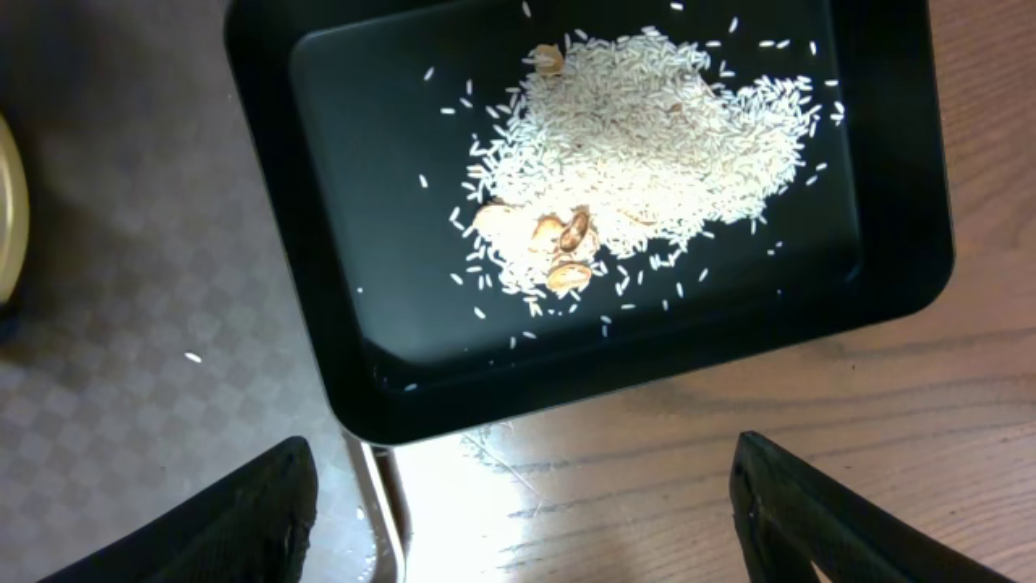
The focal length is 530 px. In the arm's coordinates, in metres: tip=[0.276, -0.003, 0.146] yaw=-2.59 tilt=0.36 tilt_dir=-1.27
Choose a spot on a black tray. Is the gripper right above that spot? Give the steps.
Black tray: pixel (332, 57)
Spot straight below the gripper: (483, 336)
Error right in the picture ≈ -0.067 m
Error up in the picture ≈ 0.124 m
Picture right, in the arm's axes = (cos(yaw), sin(yaw)) = (cos(-2.59), sin(-2.59)) = (-0.852, -0.524)
Picture up, in the arm's axes = (-sin(yaw), cos(yaw)) = (0.524, -0.852)
Move = error right × picture right + error up × picture up = -0.067 × (-0.852, -0.524) + 0.124 × (0.524, -0.852) = (0.122, -0.071) m
New position = tip + move = (0.276, -0.003) + (0.122, -0.071) = (0.398, -0.074) m
Distance to move = √(0.122² + (-0.071)²) = 0.141 m
Lined up (within 0.02 m)? 0.141 ≥ 0.02, so no
